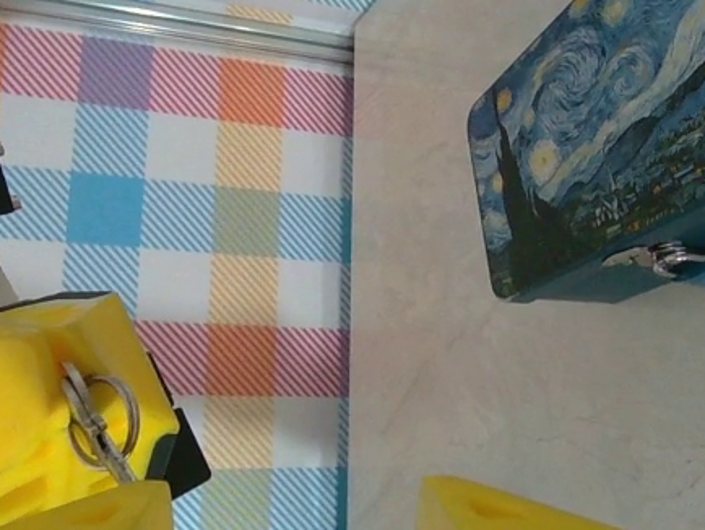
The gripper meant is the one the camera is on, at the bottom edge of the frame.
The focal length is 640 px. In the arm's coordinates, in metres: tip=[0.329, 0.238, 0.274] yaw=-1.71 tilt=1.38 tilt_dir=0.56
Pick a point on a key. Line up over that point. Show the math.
Key: pixel (101, 425)
Going straight down, the gripper lands: right of the picture
Error right in the picture: about -0.021 m
Error up in the picture: about 0.014 m
Picture right, in the arm's axes = (cos(yaw), sin(yaw)) = (cos(-1.71), sin(-1.71)) = (-0.139, -0.990)
Picture up, in the arm's axes = (-sin(yaw), cos(yaw)) = (0.990, -0.139)
Move = error right * picture right + error up * picture up = -0.021 * (-0.139, -0.990) + 0.014 * (0.990, -0.139) = (0.017, 0.019) m
Target = tip + move = (0.329, 0.238) + (0.017, 0.019) = (0.346, 0.257) m
Distance to move = sqrt(0.017^2 + 0.019^2) = 0.025 m
Lined up already (within 0.02 m)? 0.025 >= 0.02, so no
